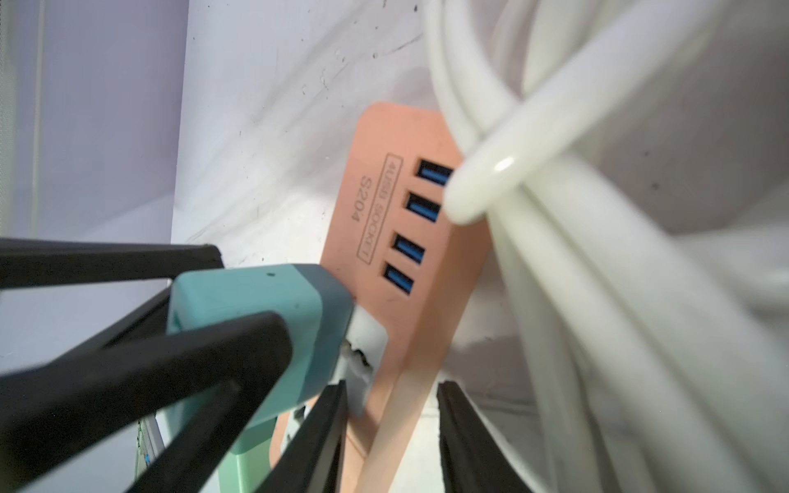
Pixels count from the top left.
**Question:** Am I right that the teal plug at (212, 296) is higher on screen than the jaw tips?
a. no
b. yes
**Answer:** b. yes

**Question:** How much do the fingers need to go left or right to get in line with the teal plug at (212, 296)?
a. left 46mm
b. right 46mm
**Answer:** a. left 46mm

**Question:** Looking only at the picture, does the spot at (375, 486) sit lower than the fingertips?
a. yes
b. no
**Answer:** a. yes

